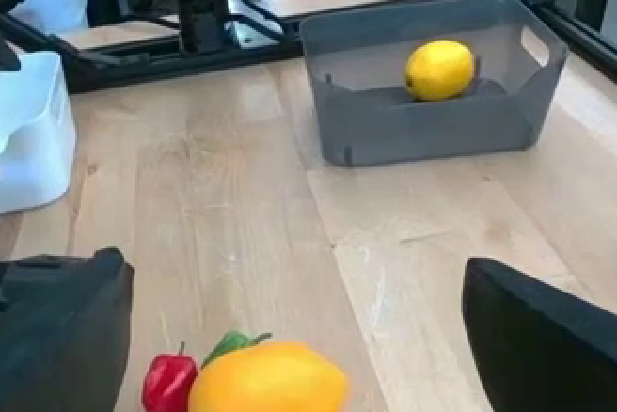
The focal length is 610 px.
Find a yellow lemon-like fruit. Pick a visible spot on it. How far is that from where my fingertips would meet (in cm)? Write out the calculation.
Where the fingertips would meet: at (310, 277), depth ≈ 10.9 cm
Yellow lemon-like fruit: at (441, 66), depth ≈ 51.8 cm
Forward = object depth − fingertip depth = 51.8 − 10.9 = 40.9 cm
Right of the fingertips ≈ 15.1 cm
Down from the fingertips ≈ -10.9 cm
Distance = √(forward² + right² + down²) = √(40.9² + 15.1² + (-10.9)²) = 44.9 cm
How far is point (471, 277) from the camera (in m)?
0.106
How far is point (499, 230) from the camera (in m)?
0.423
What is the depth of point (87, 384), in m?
0.081
